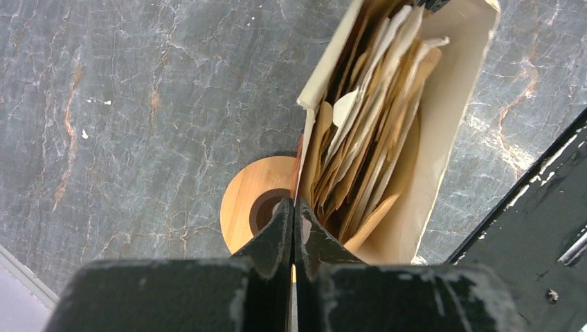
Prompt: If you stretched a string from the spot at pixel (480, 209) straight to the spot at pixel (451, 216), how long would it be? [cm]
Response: 2.6 cm

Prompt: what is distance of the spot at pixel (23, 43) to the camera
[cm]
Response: 34.1 cm

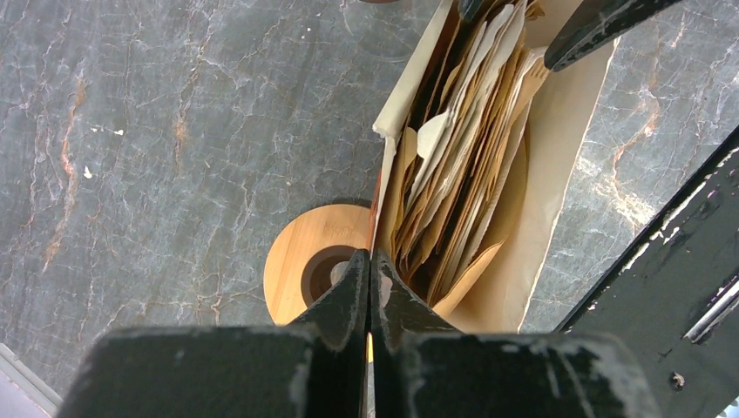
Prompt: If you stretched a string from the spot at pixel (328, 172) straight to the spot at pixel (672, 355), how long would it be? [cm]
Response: 28.5 cm

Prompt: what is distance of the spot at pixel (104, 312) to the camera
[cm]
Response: 33.2 cm

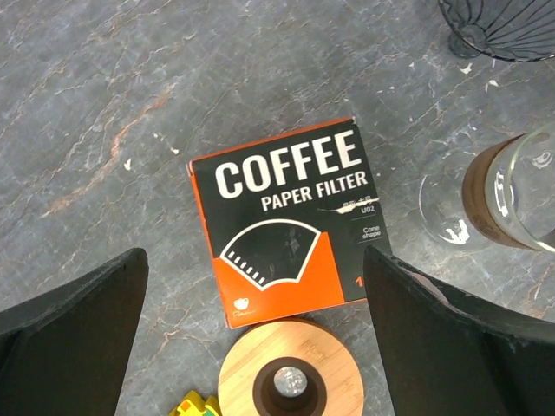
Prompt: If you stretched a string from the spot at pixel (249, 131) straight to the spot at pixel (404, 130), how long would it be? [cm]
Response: 13.7 cm

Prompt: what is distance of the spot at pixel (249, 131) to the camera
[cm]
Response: 34.1 cm

